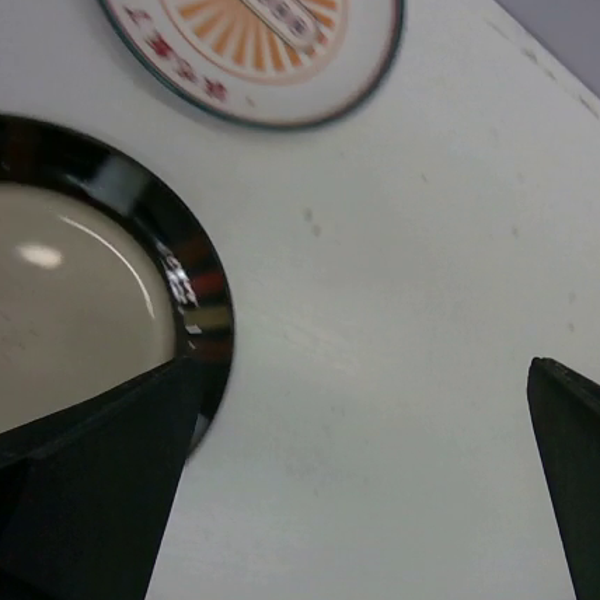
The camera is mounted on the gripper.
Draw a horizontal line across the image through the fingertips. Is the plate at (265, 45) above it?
yes

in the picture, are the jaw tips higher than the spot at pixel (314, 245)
no

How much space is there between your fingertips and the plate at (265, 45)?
10.9 inches

